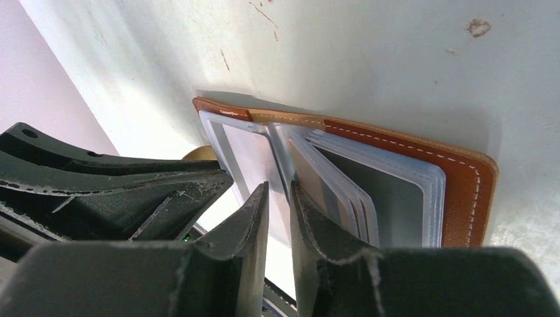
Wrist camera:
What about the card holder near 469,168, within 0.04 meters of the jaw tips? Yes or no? No.
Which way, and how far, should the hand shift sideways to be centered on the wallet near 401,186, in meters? 0.039 meters right.
